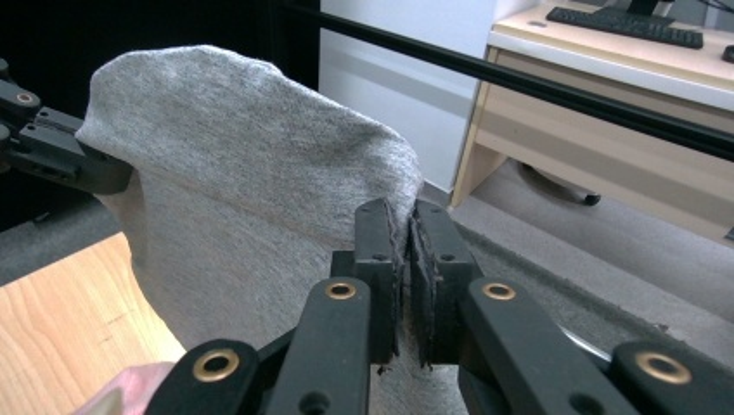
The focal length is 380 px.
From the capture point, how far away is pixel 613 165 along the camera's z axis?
1.114 meters

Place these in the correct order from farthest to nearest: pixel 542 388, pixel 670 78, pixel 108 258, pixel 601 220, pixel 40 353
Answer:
pixel 601 220
pixel 670 78
pixel 108 258
pixel 40 353
pixel 542 388

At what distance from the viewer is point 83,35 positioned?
1.074 meters

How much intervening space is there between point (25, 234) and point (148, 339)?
130.5cm

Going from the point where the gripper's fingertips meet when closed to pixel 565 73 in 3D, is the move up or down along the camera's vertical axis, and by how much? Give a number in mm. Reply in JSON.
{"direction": "up", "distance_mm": 389}

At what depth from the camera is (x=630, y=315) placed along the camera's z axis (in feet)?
3.927

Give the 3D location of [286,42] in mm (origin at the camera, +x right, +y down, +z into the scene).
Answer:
(-274, -567, 1288)

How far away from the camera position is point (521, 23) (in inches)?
45.08

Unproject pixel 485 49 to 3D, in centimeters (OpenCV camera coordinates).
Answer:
(37.2, -49.3, 116.9)

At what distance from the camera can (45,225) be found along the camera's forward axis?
1.358 metres

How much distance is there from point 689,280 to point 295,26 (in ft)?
5.401

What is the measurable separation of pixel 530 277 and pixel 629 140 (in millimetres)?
525

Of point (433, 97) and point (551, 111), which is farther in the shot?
point (433, 97)

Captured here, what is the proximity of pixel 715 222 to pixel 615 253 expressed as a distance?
0.417 m

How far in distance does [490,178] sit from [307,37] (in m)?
1.008

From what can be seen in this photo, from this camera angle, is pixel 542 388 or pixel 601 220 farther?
pixel 601 220

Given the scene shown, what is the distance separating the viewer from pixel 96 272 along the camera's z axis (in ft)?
1.652

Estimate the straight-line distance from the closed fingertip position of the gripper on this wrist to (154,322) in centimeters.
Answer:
45.0

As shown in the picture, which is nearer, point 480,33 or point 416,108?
point 480,33

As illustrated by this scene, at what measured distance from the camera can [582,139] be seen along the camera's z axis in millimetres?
1138

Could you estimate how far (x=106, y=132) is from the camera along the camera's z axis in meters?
0.163

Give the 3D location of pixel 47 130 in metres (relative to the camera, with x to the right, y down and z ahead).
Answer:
(-0.137, -0.033, 0.161)

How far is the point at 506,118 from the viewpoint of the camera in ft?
4.173

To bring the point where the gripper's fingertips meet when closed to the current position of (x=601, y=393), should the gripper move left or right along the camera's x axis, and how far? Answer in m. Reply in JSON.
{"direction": "right", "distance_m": 0.020}

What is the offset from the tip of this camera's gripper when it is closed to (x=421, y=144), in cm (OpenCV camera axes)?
(21.4, -26.0, 140.4)

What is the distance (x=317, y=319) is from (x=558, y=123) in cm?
129.1

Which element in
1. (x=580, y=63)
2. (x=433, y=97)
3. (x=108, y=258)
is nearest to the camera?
(x=108, y=258)
